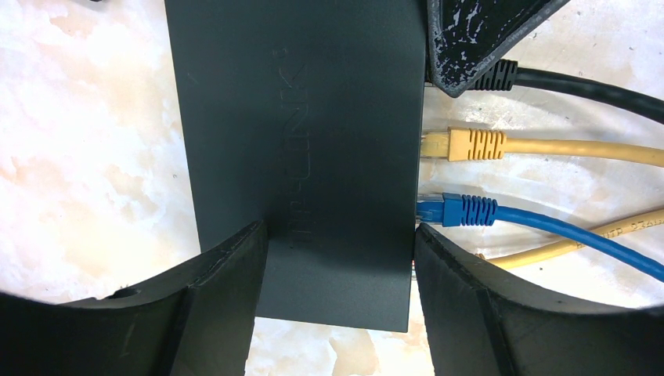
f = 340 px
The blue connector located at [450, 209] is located 4.9 cm from the end effector's fingertips.
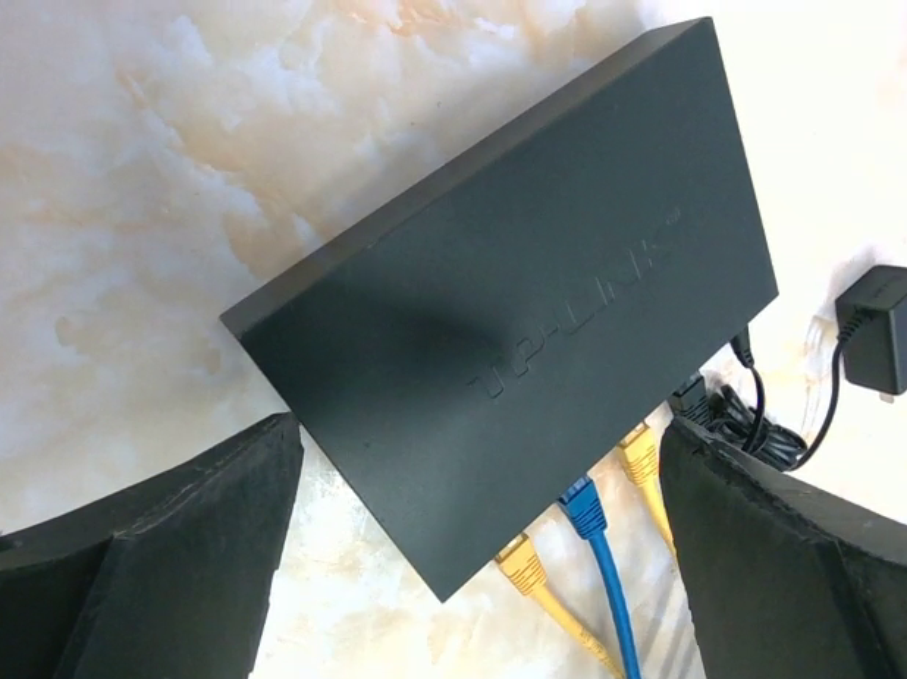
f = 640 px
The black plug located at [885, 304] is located 22.1 cm from the end effector's fingertips.
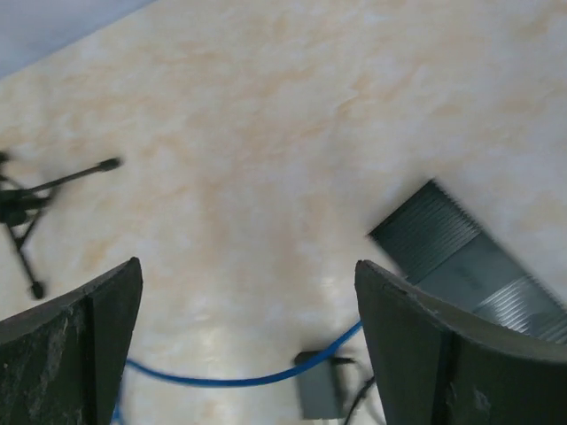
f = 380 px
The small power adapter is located 20.8 cm from the end effector's fingertips.
